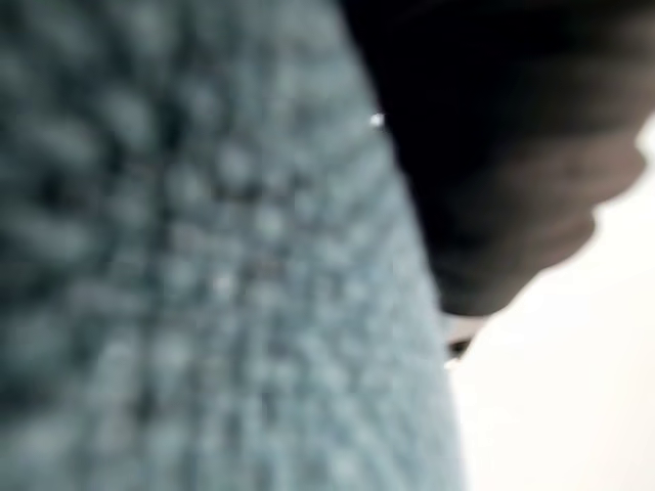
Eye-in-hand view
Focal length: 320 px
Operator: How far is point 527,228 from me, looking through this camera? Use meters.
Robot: That's 0.062 meters.
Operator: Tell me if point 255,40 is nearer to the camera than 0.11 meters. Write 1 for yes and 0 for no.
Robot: 1
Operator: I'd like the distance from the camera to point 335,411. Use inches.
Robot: It's roughly 1.6 inches from the lens.
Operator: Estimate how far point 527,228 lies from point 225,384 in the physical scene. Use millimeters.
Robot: Close to 59 millimeters.
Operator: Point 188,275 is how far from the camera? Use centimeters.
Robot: Looks like 4.1 centimeters.
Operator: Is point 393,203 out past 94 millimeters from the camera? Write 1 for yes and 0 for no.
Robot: 0
